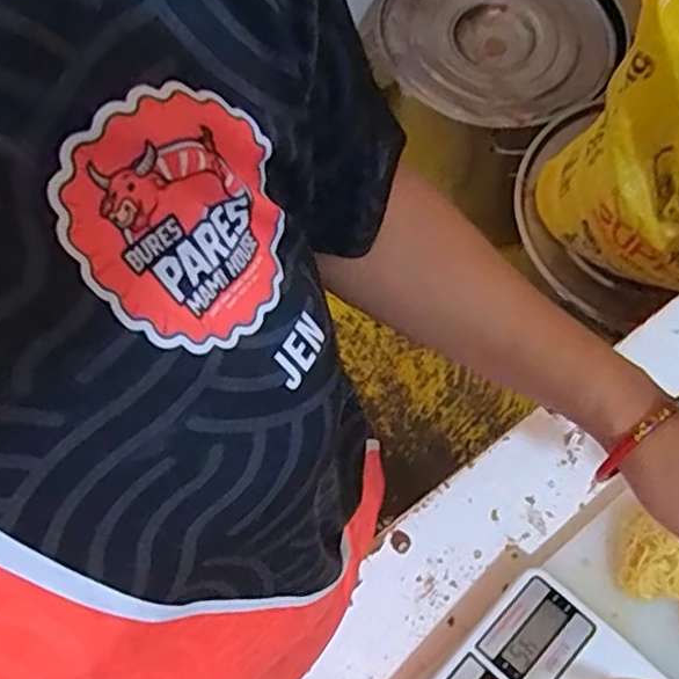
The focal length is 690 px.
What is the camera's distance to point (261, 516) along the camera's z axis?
8.94 inches

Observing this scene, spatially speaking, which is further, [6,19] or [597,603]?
[597,603]

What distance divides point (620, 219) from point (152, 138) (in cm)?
70.7

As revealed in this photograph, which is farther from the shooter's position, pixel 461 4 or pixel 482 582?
pixel 461 4

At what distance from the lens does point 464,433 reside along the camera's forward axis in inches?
53.46

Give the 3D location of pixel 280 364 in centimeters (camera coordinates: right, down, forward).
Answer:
(-1.7, 0.9, 21.9)

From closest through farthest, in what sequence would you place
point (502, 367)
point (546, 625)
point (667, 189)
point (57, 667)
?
point (57, 667) → point (502, 367) → point (546, 625) → point (667, 189)

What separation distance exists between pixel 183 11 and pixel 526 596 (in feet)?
1.408

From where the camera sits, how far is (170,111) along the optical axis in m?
0.184

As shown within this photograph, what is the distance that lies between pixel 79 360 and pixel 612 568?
44.4 centimetres

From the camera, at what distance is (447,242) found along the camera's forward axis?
15.19 inches

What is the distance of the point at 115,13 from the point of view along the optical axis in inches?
6.81

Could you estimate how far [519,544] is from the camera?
1.722ft

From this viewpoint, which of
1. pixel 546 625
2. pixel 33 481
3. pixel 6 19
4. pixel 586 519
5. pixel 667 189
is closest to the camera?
pixel 6 19

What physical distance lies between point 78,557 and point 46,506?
0.021 metres

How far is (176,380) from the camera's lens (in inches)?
7.58

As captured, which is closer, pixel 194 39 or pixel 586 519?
pixel 194 39

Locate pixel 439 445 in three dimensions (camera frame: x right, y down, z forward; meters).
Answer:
(0.205, 0.215, 1.365)

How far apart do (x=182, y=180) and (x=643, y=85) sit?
596 millimetres

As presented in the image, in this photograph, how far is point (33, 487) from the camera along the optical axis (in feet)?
0.612

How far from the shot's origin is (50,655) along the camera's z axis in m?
0.206

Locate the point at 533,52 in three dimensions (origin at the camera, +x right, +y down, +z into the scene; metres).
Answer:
(0.350, -0.505, 1.254)

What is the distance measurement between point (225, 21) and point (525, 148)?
3.406ft
